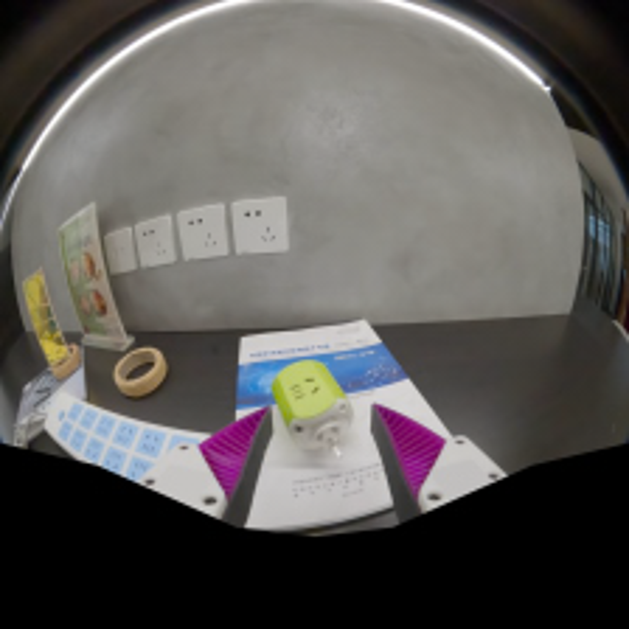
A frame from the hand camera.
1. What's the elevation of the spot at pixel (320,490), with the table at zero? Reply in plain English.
Its height is 2.2 centimetres.
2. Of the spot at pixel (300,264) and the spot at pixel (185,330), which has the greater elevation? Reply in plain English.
It's the spot at pixel (300,264).
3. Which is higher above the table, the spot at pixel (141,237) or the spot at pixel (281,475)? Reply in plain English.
The spot at pixel (141,237) is higher.
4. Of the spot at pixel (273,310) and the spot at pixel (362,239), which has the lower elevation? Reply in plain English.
It's the spot at pixel (273,310).
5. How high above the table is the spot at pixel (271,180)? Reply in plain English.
Its height is 25.9 centimetres.
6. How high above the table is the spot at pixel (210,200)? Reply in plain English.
It's 24.0 centimetres up.
